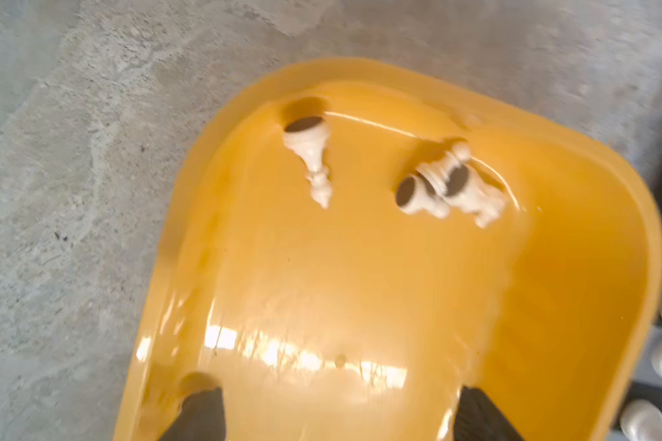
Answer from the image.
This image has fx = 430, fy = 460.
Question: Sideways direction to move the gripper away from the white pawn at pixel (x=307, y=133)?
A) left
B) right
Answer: B

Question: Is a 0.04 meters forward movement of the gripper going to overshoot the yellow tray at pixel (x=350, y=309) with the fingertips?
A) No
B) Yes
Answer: A

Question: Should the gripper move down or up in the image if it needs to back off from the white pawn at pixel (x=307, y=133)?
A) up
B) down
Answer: B

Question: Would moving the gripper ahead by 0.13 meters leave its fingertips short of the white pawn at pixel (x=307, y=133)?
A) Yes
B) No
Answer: B

